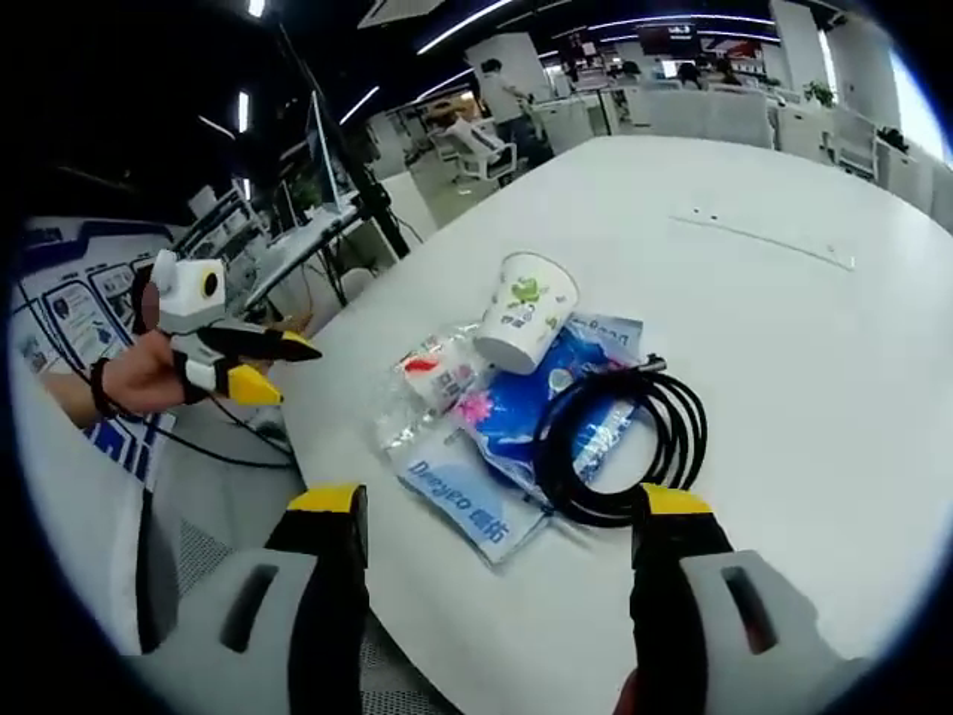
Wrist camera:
(1) Sorting by position in the frame with the lowest in the image listed first, which of the blue tissue packet near (501, 413) or the white paper cup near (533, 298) comes first?
Options: the blue tissue packet | the white paper cup
Solution: the blue tissue packet
(2) If a horizontal line sweeps down the photo from its top edge, which would it touch first, the blue tissue packet near (501, 413) or the white paper cup?
Options: the blue tissue packet | the white paper cup
Solution: the white paper cup
